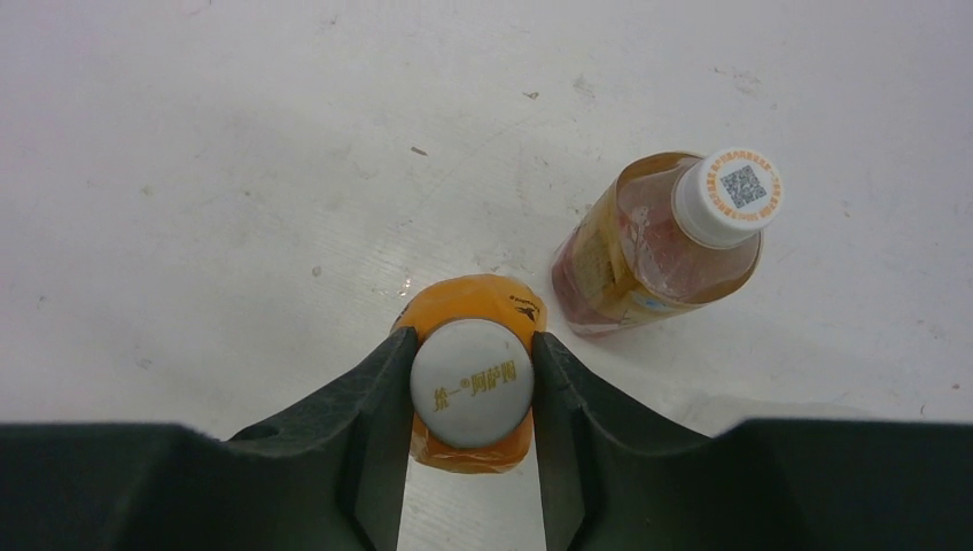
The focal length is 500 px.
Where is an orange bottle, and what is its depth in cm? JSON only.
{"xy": [491, 385], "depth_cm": 11.9}
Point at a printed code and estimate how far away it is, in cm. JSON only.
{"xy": [741, 183], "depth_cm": 15.8}
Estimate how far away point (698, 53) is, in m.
0.370
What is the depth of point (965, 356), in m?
0.331
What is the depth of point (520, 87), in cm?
36.4
